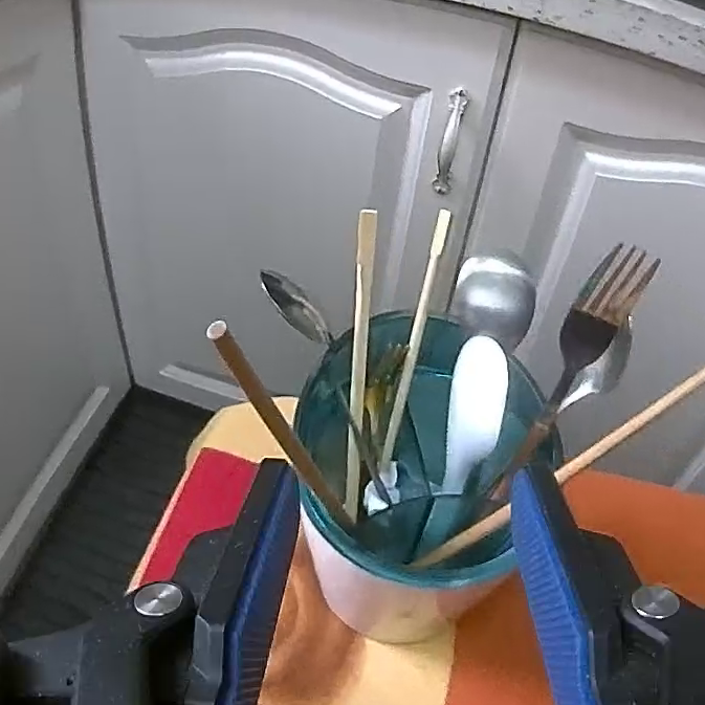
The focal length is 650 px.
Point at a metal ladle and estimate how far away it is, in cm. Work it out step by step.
Location: (496, 292)
Edges: (457, 282), (533, 314)
Size in pixels = sqrt((533 - 457)^2 + (314 - 282)^2) = 82 px
Actual size: about 3.9 cm
Distance from the camera = focal length * actual size / size in pixels = 650 * 3.9 / 82 = 30.9 cm
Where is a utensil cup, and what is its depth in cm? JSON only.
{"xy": [412, 480], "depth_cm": 30.7}
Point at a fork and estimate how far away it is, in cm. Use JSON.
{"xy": [603, 313], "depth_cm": 25.2}
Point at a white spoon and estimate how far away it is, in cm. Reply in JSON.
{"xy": [479, 400], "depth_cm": 28.0}
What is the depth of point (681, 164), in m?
0.540
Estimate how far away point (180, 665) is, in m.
0.072
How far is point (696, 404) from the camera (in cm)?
72.5
